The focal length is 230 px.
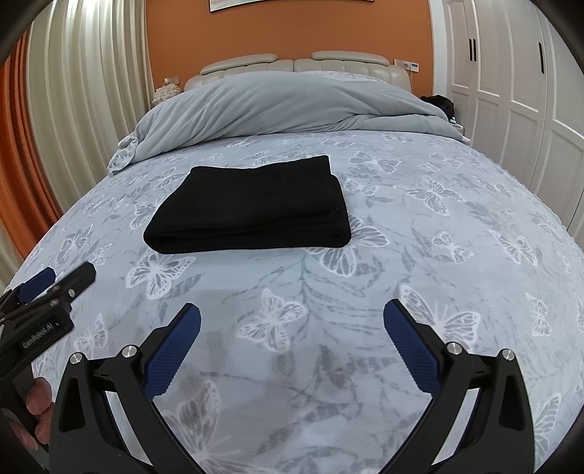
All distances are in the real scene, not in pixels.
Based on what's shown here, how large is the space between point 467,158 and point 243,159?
804 millimetres

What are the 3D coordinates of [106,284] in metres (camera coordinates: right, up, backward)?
(-0.294, -0.076, -0.264)

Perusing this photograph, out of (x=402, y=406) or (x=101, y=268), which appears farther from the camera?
(x=101, y=268)

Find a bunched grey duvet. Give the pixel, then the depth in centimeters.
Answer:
(277, 106), 74.2 centimeters

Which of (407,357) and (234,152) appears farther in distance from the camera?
(234,152)

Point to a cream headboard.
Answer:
(292, 63)

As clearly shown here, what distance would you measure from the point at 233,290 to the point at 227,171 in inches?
9.85

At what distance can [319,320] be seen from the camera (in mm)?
216

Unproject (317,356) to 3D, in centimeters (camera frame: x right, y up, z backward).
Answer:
(2.5, -11.0, -18.5)

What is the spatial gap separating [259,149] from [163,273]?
527mm

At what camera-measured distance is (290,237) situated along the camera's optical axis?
0.299 m

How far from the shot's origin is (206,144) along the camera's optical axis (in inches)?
32.50

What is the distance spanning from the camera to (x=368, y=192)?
414mm

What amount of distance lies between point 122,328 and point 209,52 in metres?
2.214

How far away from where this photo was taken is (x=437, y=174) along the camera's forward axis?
48.2 cm

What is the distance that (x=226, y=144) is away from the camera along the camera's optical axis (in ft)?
2.585

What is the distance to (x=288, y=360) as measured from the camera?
0.185m

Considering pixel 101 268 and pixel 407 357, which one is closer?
pixel 407 357

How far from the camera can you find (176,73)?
60.76 inches
